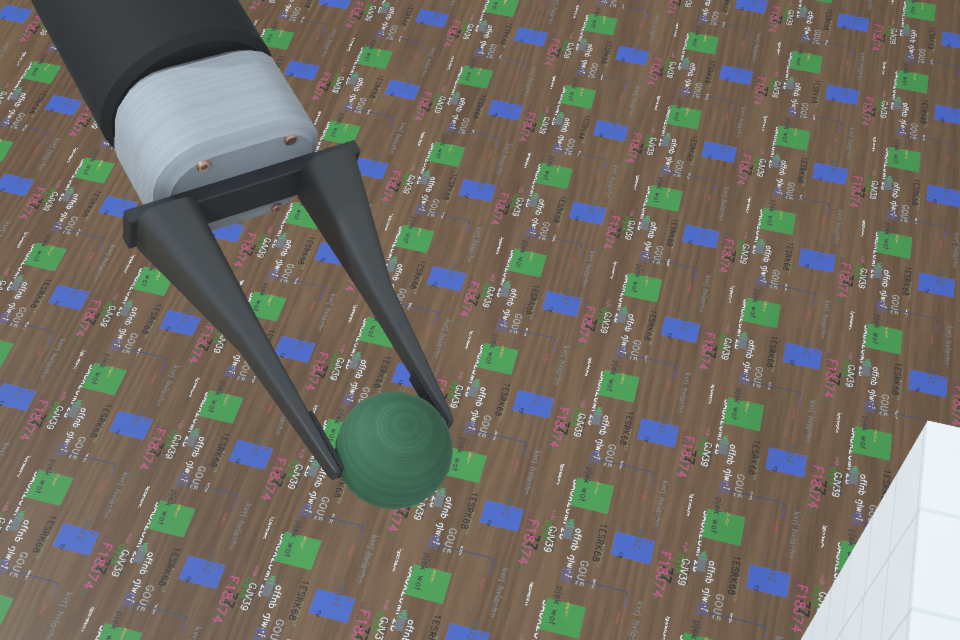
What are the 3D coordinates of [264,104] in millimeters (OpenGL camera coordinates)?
(-78, 78, -462)

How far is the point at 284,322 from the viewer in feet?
5.501

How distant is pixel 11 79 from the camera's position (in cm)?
192.4

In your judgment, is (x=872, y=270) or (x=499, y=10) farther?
(x=499, y=10)

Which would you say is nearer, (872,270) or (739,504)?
(739,504)

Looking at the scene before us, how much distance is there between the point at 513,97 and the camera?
1900 mm

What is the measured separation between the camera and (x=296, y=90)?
1910 millimetres

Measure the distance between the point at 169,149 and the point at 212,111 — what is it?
2.1 cm

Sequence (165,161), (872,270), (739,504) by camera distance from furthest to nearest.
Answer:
(872,270) → (739,504) → (165,161)

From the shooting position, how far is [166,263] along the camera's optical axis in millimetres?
449

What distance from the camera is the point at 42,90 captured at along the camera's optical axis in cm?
191.1

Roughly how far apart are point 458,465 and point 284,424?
8.81 inches

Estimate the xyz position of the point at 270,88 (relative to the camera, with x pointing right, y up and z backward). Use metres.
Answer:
(-0.076, 0.084, -0.468)

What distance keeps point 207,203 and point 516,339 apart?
47.62 inches

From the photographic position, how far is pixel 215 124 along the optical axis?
0.452 meters

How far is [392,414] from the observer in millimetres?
421

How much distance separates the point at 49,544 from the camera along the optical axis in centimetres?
150.2

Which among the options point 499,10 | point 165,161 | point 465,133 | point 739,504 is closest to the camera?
point 165,161

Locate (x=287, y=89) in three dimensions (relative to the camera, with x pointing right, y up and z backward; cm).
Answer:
(-7.1, 8.5, -47.6)

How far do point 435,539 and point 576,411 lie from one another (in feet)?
0.801

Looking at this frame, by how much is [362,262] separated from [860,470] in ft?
3.996

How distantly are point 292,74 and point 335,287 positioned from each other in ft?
1.323
